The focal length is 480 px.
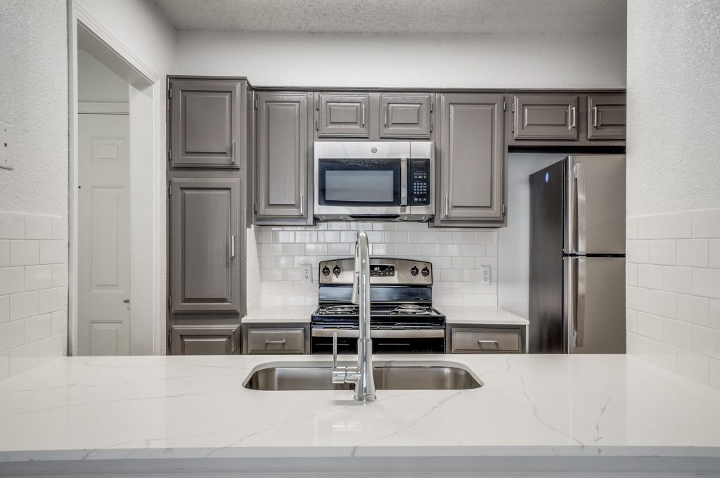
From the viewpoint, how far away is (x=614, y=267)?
2.68m

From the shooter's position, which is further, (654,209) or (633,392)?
(654,209)

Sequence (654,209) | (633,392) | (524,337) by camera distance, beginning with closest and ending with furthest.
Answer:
(633,392) → (654,209) → (524,337)

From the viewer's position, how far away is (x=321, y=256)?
3.35 metres

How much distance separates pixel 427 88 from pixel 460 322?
4.81 ft

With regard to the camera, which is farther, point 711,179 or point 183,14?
point 183,14

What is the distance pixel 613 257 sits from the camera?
2686 millimetres

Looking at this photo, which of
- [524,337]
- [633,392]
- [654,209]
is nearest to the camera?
[633,392]

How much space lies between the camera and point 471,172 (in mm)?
3008

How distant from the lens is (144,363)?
57.6 inches

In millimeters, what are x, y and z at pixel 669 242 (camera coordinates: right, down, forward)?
(900, 9, 1385)

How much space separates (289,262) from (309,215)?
0.50 meters

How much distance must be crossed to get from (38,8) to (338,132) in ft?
5.62

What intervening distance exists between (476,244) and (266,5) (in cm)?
207

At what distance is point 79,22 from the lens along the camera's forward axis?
187cm

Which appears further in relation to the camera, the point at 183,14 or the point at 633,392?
the point at 183,14

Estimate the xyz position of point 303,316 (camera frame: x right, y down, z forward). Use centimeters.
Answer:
(-34, 47, 286)

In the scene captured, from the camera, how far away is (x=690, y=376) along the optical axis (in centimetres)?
127

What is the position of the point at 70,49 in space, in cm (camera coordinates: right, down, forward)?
(-106, -70, 175)

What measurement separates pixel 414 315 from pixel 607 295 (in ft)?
3.58

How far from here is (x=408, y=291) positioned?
328 cm

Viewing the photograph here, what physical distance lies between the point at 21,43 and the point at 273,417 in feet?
4.47

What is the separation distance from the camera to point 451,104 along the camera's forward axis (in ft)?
9.88
